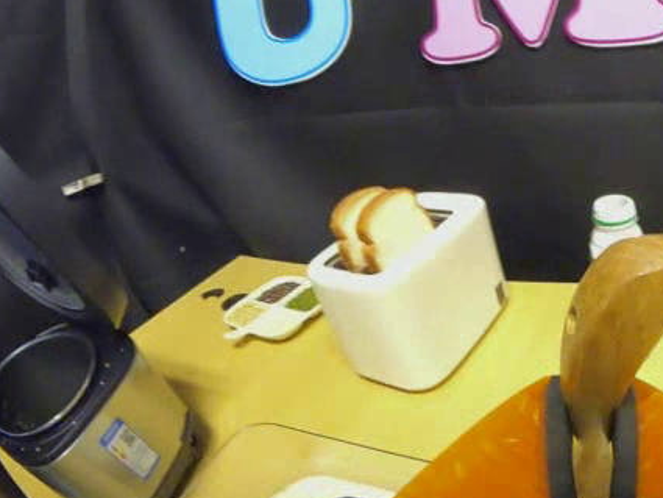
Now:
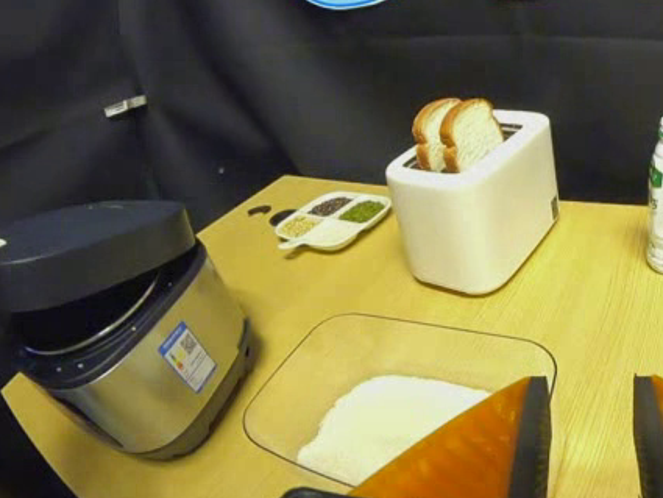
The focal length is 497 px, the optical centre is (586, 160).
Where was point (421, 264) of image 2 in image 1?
[357, 361]
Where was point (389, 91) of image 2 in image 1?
[329, 171]
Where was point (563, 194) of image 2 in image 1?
[511, 276]
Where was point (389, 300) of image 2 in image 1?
[330, 395]
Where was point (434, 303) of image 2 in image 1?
[375, 399]
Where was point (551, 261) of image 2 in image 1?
[500, 349]
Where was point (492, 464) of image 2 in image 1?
on the gripper
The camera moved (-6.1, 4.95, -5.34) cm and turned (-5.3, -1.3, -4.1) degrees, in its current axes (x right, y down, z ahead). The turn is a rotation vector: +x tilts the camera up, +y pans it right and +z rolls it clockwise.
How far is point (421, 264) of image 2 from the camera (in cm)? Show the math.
Match in image 1: (357, 361)
Lens distortion: too large to triangulate
Depth ≈ 53.3 cm
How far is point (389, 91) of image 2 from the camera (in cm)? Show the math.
Match in image 1: (329, 171)
Lens distortion: too large to triangulate
Depth ≈ 80.8 cm
